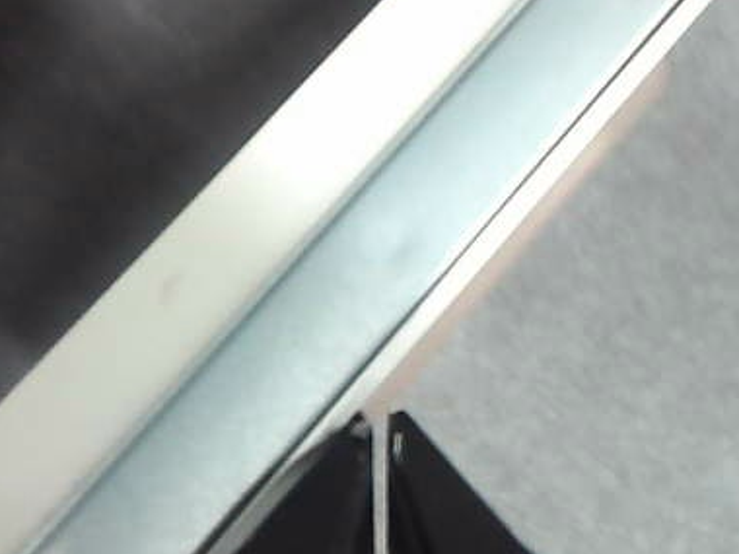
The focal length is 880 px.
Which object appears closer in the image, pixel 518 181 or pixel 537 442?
pixel 518 181

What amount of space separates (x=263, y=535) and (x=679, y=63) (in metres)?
0.204

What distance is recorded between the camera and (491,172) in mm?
116

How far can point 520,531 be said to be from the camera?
0.232 meters

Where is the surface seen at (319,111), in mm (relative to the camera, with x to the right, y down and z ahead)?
(-7, -23, 120)

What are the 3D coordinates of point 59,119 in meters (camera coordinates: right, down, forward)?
(-0.078, -0.040, 0.221)

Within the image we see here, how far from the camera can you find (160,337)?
0.378 feet

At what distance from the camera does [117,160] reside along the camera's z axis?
0.727 ft

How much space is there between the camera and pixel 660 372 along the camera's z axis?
23.9 cm

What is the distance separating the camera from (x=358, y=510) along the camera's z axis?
0.094 metres

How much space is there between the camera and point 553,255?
237 millimetres

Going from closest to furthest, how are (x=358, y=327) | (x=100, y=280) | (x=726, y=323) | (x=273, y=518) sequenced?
(x=273, y=518), (x=358, y=327), (x=100, y=280), (x=726, y=323)

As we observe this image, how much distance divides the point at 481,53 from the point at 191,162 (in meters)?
0.120

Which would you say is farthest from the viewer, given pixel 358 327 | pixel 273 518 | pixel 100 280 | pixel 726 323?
pixel 726 323

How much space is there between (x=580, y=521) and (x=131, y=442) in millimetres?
154

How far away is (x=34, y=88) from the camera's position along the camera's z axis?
0.220 m

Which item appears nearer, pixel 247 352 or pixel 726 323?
pixel 247 352

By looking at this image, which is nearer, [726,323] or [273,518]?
[273,518]

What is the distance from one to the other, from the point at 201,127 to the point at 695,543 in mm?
169

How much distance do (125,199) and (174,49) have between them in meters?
0.041

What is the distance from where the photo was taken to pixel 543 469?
0.233 metres

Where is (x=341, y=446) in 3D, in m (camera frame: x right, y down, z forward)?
(-0.003, 0.020, 0.108)

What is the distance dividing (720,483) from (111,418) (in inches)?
7.18
